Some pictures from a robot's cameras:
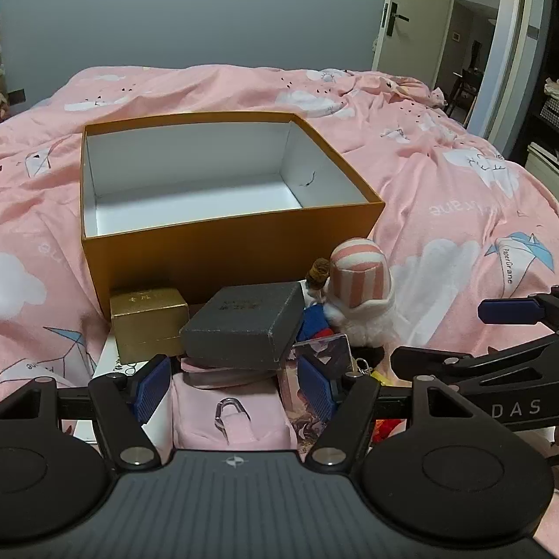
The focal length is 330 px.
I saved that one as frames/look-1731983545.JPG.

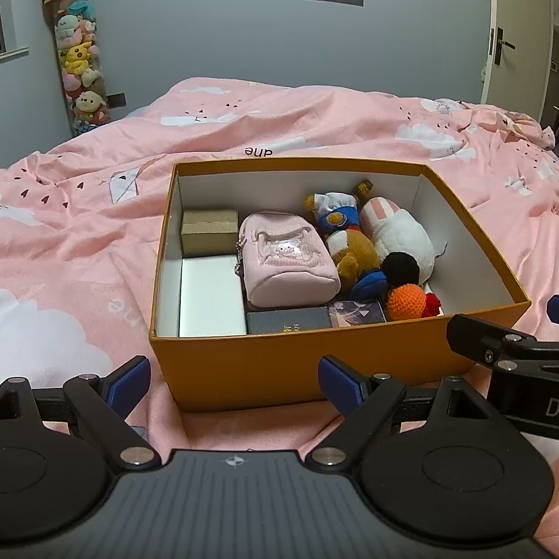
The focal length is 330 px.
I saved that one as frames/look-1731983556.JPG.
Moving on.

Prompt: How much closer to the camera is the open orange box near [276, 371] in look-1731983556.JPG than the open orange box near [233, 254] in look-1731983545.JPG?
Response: 3.2 inches

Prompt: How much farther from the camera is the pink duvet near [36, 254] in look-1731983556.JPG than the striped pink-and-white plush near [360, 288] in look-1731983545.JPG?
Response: 1.7 inches

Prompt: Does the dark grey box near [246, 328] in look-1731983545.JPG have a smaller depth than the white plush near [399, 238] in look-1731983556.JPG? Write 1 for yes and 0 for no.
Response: 1

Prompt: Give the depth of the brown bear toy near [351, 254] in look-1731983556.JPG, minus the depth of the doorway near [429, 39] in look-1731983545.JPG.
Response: -49.2 inches

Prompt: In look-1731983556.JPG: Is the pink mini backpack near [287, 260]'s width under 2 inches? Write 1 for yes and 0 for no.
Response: 0

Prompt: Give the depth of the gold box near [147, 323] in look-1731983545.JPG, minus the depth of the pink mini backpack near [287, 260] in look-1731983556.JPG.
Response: -1.7 inches

